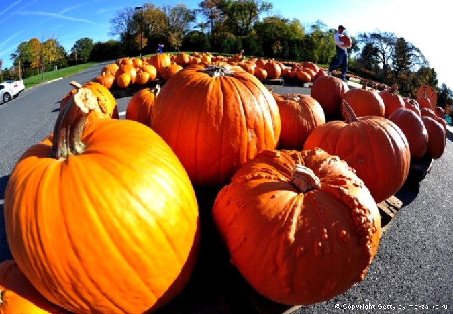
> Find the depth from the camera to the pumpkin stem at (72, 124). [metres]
0.69 m, roughly.
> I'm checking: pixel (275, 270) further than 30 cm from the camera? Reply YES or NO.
YES
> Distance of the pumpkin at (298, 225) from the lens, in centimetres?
Looks like 72 cm.
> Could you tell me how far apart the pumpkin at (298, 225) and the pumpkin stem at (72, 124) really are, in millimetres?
Straight line: 505 mm.
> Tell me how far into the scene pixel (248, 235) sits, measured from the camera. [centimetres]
74 cm.
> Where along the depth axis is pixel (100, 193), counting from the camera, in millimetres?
Approximately 667 mm.
